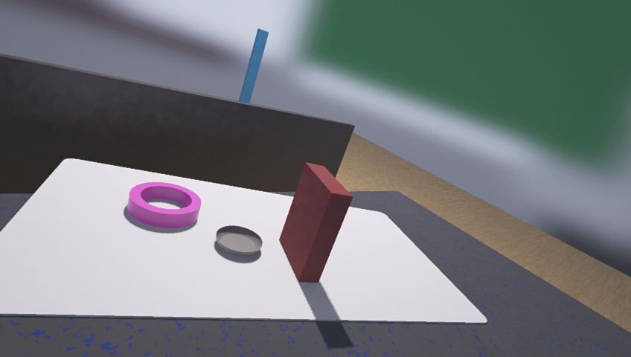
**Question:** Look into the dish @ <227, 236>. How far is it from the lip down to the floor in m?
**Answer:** approximately 0.011 m

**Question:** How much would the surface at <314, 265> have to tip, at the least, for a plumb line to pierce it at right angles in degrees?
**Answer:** approximately 90 deg

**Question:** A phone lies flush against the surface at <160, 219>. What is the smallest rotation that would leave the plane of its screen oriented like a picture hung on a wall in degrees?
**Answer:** approximately 0 deg

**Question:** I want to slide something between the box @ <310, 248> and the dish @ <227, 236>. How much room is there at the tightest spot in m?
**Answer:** approximately 0.039 m

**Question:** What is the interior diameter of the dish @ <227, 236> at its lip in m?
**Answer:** approximately 0.070 m

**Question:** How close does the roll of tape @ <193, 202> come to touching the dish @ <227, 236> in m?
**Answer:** approximately 0.046 m

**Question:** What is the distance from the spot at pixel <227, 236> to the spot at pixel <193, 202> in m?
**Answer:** approximately 0.082 m

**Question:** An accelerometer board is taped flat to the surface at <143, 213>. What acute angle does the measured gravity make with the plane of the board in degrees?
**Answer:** approximately 0 deg

